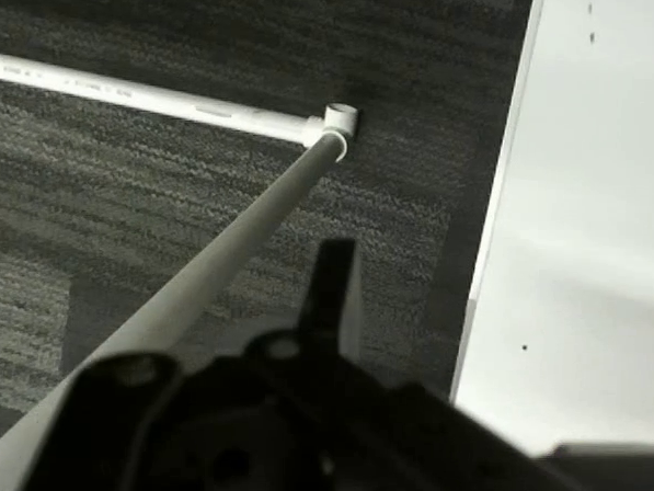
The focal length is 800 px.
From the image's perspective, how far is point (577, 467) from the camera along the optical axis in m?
0.087

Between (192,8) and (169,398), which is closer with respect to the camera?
(169,398)

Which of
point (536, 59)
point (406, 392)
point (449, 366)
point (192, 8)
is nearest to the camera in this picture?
point (406, 392)

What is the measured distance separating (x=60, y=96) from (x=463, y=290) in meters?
0.604

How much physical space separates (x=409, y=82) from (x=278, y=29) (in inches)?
7.06

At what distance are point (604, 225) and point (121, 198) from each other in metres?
1.007

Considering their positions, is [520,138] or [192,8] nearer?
[520,138]

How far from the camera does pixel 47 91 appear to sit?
113.5cm

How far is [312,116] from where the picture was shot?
1057 mm

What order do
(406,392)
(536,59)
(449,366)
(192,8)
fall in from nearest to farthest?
(406,392) → (536,59) → (192,8) → (449,366)

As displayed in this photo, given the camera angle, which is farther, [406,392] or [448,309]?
[448,309]

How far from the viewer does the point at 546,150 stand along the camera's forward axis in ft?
0.728

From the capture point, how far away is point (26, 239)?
121.8 cm

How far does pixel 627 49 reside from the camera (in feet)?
0.686

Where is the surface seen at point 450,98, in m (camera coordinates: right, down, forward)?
(0.158, -0.188, 1.008)

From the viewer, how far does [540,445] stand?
248mm

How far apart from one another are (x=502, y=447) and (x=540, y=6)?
0.163 m

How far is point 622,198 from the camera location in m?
0.220

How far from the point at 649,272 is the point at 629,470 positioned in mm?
149

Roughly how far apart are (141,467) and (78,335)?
1.208 m

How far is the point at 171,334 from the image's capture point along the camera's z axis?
0.562 meters

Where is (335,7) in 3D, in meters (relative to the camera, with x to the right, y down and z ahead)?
(0.012, -0.299, 1.008)

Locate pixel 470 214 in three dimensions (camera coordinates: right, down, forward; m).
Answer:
(0.190, -0.041, 1.048)
